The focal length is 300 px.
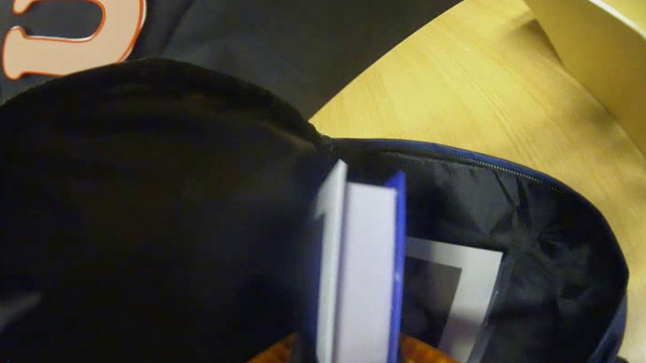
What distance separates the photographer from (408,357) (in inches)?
3.90

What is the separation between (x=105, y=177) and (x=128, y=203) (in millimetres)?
21

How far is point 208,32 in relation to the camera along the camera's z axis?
354 mm

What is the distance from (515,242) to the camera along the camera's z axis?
0.18 m

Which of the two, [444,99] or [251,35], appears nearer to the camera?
[444,99]

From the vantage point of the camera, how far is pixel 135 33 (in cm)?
31.4

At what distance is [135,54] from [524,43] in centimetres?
50.0

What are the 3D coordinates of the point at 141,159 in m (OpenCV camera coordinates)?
(-0.095, -0.016, 0.134)

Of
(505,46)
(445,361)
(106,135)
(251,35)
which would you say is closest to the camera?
(445,361)

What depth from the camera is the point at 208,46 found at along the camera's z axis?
1.207 ft

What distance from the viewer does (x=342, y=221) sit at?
0.376 feet

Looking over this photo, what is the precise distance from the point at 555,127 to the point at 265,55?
400mm

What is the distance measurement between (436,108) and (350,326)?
1.014ft

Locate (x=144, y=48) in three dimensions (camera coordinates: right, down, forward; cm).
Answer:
(-24.9, -22.4, 32.1)

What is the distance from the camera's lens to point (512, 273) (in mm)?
175

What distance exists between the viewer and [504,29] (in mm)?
278

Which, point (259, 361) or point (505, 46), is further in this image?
point (505, 46)

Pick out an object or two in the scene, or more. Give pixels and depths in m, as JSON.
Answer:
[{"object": "book", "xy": [358, 318], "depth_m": 0.099}, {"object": "tabletop", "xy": [503, 97], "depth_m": 0.257}]
